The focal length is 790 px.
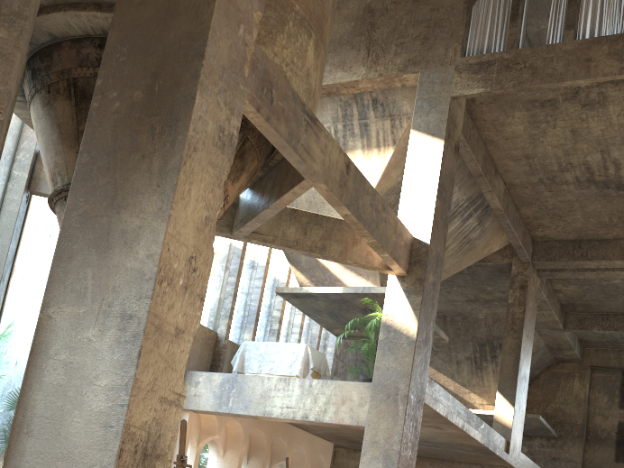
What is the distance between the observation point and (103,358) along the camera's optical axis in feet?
18.3

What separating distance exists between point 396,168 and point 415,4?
277 centimetres

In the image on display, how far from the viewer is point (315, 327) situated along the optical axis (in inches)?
753

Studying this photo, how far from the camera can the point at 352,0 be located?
50.5 ft

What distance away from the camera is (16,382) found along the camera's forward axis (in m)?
50.4

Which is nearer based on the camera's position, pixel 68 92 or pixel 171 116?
pixel 171 116

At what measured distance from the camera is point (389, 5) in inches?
588

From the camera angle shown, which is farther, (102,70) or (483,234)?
(483,234)

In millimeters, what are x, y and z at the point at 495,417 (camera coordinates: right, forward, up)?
(4279, 18310, -4265)

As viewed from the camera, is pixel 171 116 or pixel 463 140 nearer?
pixel 171 116

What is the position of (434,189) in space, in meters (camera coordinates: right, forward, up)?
(1.92, 12.98, 0.67)

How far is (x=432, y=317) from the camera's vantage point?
1269 centimetres

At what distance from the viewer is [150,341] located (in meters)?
5.54

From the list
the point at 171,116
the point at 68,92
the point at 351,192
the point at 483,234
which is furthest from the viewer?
the point at 483,234

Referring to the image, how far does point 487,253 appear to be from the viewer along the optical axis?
764 inches

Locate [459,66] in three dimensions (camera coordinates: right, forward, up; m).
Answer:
(2.39, 13.73, 2.68)

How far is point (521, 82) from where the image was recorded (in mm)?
13084

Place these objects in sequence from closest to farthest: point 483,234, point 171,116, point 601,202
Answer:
point 171,116 < point 601,202 < point 483,234

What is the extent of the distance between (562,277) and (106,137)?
52.0 ft

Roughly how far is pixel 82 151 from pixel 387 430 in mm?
6924

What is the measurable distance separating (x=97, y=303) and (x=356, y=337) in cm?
1294

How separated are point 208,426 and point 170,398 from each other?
30.9 ft

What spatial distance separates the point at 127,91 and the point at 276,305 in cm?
1133
